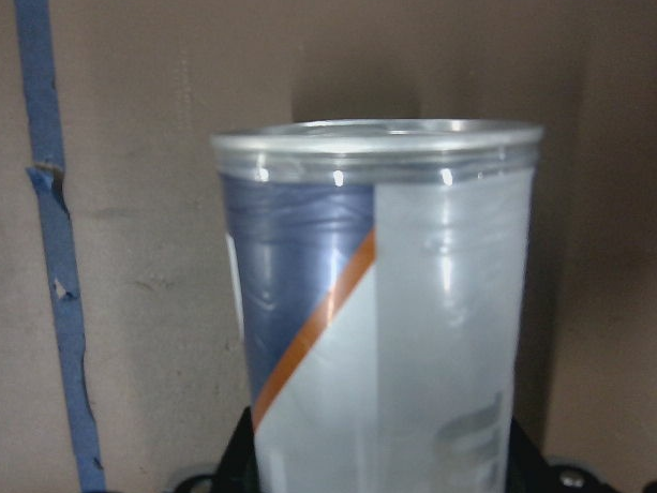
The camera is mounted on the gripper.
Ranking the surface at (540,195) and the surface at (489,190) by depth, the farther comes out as the surface at (540,195).
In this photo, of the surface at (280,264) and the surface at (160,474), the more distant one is the surface at (160,474).
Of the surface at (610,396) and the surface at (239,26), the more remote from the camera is the surface at (610,396).
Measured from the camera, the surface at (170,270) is 0.167 metres away.
